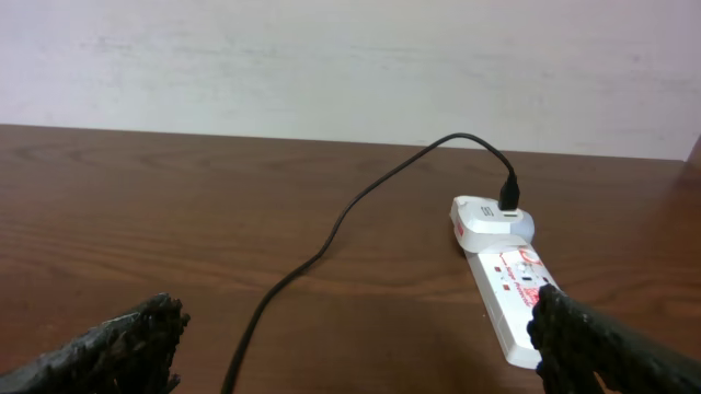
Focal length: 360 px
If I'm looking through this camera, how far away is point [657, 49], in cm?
52.5
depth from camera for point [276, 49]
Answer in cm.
54.8
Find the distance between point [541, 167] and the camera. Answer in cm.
55.7
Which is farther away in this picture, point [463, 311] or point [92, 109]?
point [92, 109]
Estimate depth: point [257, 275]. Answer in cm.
33.9
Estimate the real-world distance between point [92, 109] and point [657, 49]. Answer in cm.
90.8
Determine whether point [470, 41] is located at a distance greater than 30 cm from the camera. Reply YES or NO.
YES.
